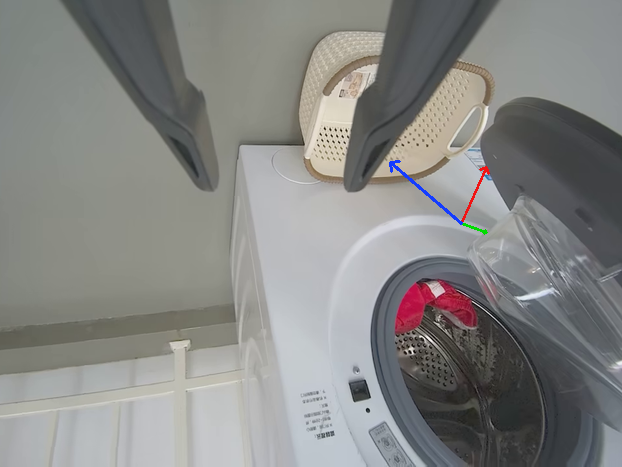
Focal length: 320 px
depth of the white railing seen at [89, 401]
Somewhere near 1097 mm.
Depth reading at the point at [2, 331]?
Roughly 966 mm from the viewpoint.
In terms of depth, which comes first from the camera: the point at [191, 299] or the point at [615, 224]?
Looks like the point at [615, 224].
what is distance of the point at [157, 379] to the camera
It's 1250 mm away.
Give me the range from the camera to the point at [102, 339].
Roughly 1057 mm from the viewpoint.
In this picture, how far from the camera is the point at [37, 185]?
581 mm, roughly.
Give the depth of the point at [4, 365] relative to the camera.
It's 1042 mm away.
